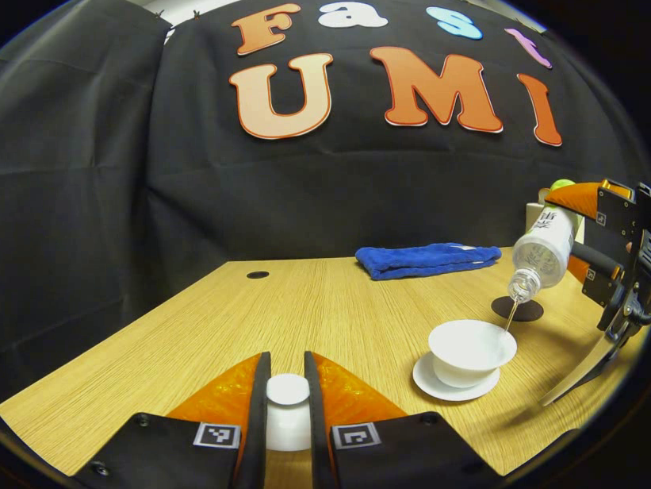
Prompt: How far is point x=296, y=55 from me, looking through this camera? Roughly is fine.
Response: About 58 centimeters from the camera.

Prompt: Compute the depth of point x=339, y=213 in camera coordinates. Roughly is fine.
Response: The camera is 70 centimeters from point x=339, y=213.

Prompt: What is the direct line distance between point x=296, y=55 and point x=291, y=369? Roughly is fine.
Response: Roughly 89 centimeters.

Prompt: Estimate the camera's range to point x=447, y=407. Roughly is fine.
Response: About 17 centimeters from the camera.

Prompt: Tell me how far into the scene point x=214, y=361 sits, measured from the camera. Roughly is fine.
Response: Looks like 25 centimeters.

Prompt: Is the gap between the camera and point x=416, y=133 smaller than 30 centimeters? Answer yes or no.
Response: no

